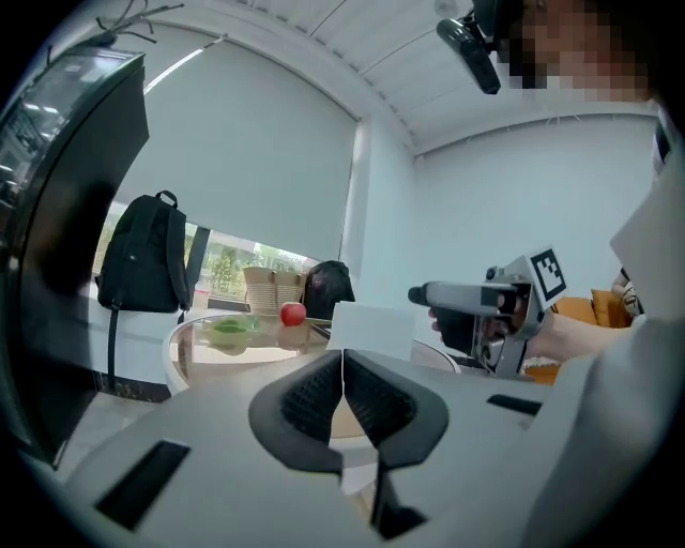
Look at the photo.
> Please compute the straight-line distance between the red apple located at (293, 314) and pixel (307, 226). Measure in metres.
0.777
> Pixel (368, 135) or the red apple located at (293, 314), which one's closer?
red apple located at (293, 314)
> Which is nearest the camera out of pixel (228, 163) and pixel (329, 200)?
pixel (228, 163)
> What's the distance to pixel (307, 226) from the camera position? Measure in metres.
1.093
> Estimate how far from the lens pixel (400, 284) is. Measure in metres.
1.466
